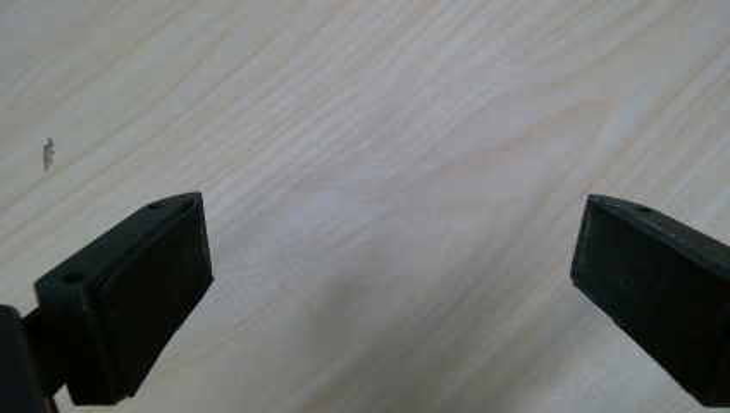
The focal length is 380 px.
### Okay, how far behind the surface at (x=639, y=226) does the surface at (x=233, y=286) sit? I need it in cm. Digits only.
6.7

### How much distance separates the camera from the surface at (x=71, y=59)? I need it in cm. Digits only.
18.6

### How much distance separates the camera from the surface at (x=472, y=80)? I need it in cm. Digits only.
14.9

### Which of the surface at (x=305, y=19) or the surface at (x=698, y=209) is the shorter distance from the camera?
surface at (x=698, y=209)

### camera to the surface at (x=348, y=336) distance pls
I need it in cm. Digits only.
12.9

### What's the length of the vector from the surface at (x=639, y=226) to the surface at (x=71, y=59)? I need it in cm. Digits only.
24.4

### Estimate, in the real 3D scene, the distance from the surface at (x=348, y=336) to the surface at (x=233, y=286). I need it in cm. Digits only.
4.8

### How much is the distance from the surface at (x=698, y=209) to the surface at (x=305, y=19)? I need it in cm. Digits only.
16.9

